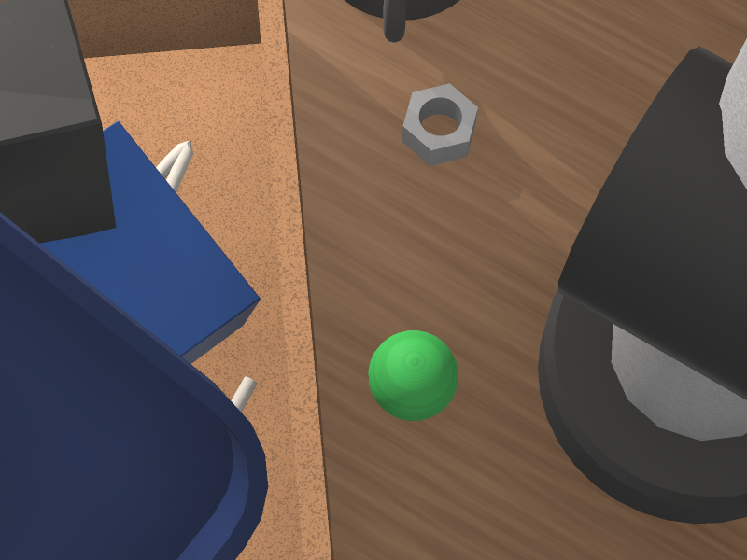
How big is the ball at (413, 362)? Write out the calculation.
Actual size: about 3.9 cm
Edge pixels: (413, 330), (413, 420)
Apparent size = 420 - 330 = 90 px
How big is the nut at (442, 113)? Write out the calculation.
Actual size: about 4.0 cm
Edge pixels: (428, 164), (450, 84)
Apparent size = sqrt((450 - 428)^2 + (164 - 84)^2) = 83 px
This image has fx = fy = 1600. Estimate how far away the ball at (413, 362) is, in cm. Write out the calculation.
Depth = focal length * actual size / apparent size = 1600 * 3.9 / 90 = 69.3 cm
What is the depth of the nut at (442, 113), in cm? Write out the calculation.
Depth = focal length * actual size / apparent size = 1600 * 4.0 / 83 = 77.1 cm
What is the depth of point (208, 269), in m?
0.691
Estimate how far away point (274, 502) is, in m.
0.702
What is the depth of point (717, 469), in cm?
67.5
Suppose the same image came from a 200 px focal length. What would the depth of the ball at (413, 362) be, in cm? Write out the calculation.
Depth = focal length * actual size / apparent size = 200 * 3.9 / 90 = 8.7 cm
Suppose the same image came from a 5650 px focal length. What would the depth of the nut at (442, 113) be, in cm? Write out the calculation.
Depth = focal length * actual size / apparent size = 5650 * 4.0 / 83 = 272.3 cm
